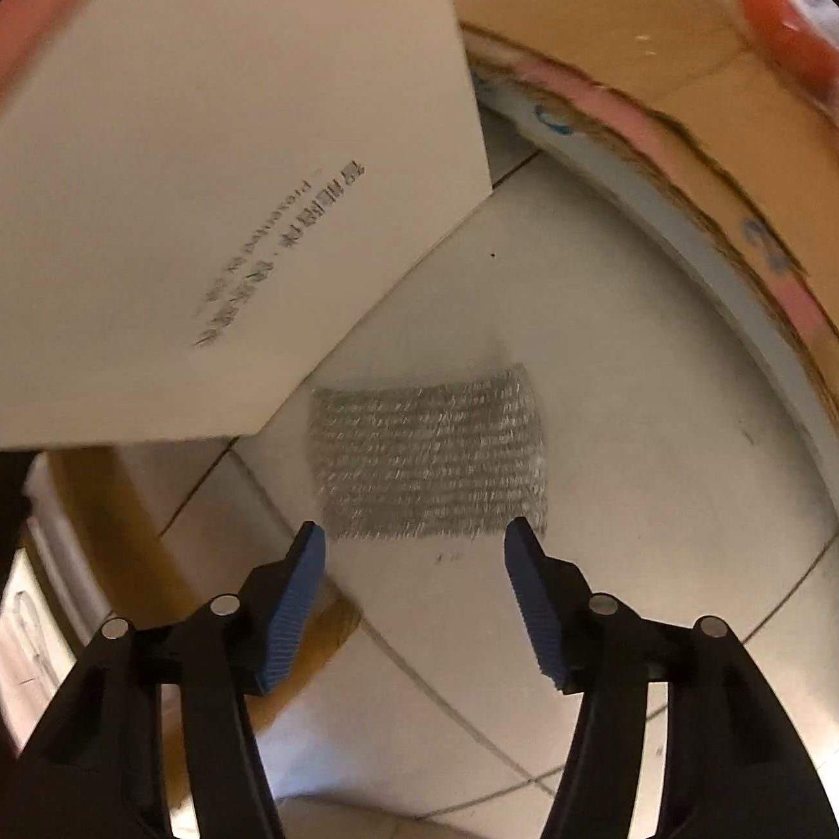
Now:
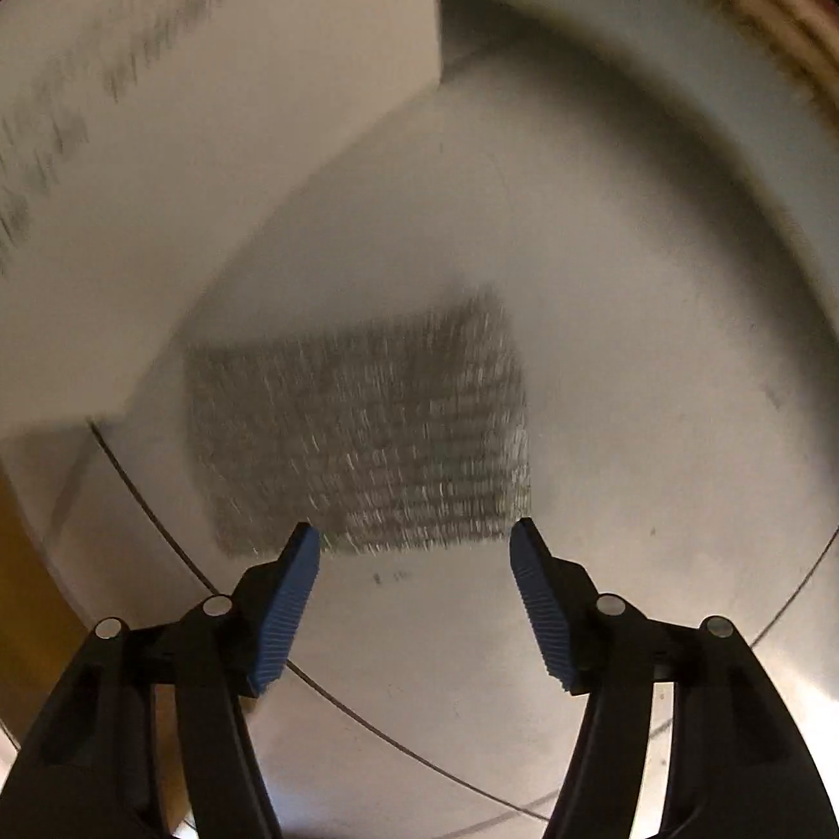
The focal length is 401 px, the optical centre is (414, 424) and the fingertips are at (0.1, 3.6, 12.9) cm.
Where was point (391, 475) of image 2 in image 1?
[453, 484]
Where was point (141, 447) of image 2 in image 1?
[272, 459]
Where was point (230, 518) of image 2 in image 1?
[339, 512]
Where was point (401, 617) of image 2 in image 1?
[455, 587]
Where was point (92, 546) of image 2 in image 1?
[214, 531]
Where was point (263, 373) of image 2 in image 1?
[369, 412]
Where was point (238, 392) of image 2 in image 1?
[351, 425]
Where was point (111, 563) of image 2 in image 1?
[229, 545]
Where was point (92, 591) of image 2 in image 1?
[204, 567]
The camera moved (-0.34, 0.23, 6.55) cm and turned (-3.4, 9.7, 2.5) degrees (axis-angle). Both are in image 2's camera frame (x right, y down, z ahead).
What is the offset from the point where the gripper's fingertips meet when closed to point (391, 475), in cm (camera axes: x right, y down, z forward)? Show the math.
In image 1: (453, 484)
Lens distortion: too large to triangulate
Depth ~ 13.5 cm
Right of the camera = (x - centre x) * depth / focal length = (391 - 414) * 13.5 / 401 = -0.8 cm
Down from the camera = (y - centre y) * depth / focal length = (475 - 424) * 13.5 / 401 = 1.7 cm
From the fingertips = (right, down, depth) - fingertips = (-0.8, 1.7, 13.5) - (0.1, 3.6, 12.9) = (-0.9, -1.9, 0.6) cm
Between the fingers? maybe
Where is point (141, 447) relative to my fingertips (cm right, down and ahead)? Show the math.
In image 1: (272, 459)
Lens distortion: too large to triangulate
Depth ~ 14.1 cm
Right of the camera ~ -11.6 cm
Down from the camera ~ 1.0 cm
From the fingertips = (right, down, depth) - fingertips = (-11.6, 1.0, 14.1) - (0.1, 3.6, 12.9) = (-11.7, -2.6, 1.2) cm
Between the fingers? no
